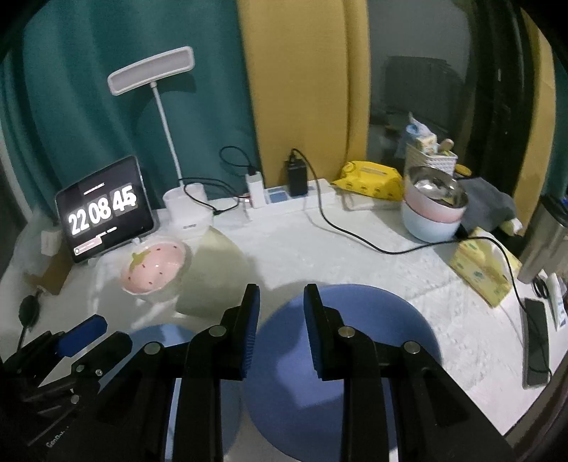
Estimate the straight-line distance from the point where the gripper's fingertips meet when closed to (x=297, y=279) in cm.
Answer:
18.2

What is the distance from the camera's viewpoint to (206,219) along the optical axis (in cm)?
42.2

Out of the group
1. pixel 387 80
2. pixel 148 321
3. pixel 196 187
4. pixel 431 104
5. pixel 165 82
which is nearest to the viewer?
pixel 148 321

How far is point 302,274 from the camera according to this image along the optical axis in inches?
12.29

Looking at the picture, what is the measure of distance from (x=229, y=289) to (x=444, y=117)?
1217mm

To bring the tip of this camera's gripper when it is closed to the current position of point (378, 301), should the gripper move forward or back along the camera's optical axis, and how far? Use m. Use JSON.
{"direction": "forward", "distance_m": 0.057}

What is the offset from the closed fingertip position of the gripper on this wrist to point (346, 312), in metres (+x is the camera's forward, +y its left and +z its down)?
(0.070, -0.064, 0.044)

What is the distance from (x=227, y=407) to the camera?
0.165 metres

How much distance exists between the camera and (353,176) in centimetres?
39.8

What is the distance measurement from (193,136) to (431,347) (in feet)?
1.576

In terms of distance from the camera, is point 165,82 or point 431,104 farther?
point 431,104

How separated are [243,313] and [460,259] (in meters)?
0.326

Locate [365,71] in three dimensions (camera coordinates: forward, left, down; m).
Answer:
(0.293, -0.152, -0.288)

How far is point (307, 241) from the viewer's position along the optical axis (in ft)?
1.198

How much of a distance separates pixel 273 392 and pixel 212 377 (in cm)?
13.9

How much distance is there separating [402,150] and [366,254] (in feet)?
0.945

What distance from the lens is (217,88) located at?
1.104 feet

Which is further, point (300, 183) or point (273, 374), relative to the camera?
point (300, 183)

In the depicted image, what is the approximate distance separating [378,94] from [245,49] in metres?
0.506

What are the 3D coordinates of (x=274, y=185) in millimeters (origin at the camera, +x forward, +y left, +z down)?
(470, 14, -101)

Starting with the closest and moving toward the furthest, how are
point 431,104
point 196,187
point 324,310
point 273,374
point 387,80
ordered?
point 324,310 → point 273,374 → point 196,187 → point 387,80 → point 431,104

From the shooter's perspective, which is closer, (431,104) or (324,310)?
(324,310)

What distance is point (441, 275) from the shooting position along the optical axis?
26.3 centimetres

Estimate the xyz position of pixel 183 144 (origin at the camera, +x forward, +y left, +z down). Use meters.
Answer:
(0.373, 0.191, -0.171)

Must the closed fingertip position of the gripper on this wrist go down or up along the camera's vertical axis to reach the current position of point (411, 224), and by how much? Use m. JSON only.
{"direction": "up", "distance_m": 0.049}

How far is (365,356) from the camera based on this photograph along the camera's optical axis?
6.1 cm

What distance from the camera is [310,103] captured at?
1.133 ft
